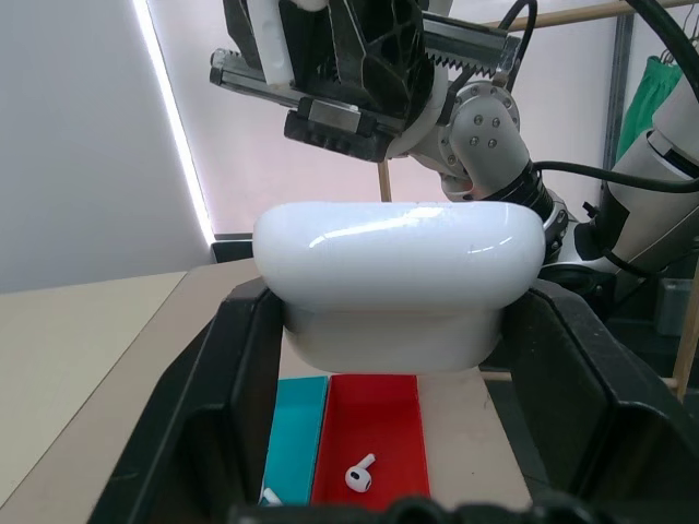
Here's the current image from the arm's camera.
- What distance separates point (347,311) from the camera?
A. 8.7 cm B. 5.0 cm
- A.
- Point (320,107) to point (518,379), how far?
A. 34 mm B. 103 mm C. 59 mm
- B.
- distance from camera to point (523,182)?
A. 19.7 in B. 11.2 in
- B.
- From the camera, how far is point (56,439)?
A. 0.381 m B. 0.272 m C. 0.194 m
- A.
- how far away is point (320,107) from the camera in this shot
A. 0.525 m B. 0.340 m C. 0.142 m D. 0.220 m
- C.
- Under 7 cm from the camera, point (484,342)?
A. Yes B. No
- B.
